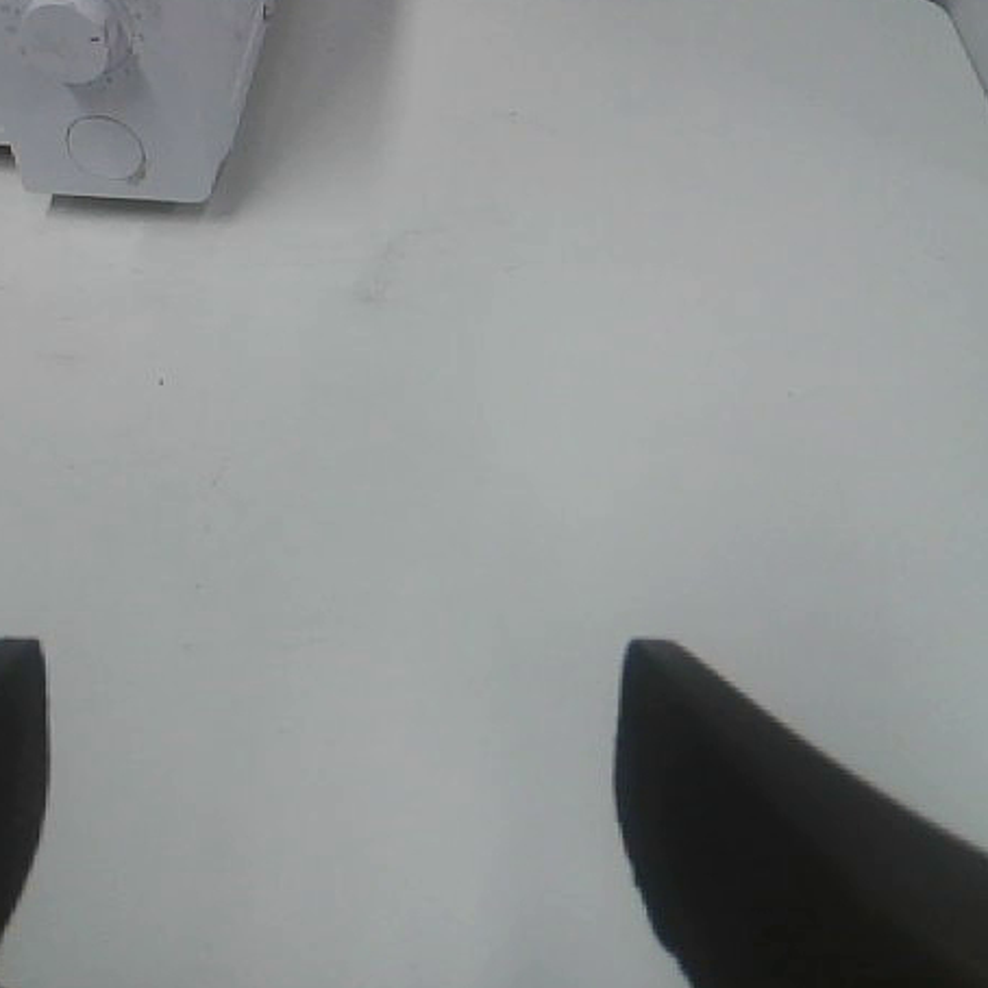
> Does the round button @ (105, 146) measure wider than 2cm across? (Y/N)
Y.
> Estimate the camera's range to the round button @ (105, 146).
499mm.
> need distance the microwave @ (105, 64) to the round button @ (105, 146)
57mm.
